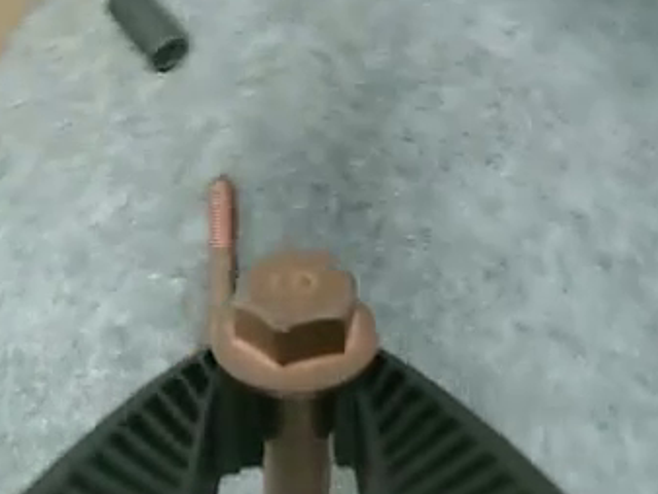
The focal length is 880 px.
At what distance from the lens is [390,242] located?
311mm

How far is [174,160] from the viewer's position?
33.6 cm

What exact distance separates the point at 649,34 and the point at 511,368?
0.430ft

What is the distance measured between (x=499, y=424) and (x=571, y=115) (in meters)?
0.112

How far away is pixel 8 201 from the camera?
34.5cm

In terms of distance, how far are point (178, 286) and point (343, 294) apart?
8.30 inches

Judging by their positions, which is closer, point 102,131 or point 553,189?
point 553,189

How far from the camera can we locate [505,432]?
0.940ft

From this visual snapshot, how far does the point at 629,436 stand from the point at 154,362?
0.531 feet

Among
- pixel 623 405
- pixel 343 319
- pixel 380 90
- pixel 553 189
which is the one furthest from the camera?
pixel 380 90

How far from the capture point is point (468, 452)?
0.328 ft

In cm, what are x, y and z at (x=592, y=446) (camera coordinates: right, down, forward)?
(8.4, 6.3, 28.1)

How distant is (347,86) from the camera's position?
33.0cm

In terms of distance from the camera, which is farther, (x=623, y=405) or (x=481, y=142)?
(x=481, y=142)

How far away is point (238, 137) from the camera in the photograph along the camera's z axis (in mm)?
333

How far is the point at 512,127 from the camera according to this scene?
12.36 inches

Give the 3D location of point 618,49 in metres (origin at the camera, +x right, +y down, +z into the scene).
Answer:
(0.104, -0.071, 0.314)

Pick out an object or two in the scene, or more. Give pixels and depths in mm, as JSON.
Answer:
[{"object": "held bolt", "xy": [291, 327], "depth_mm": 115}]
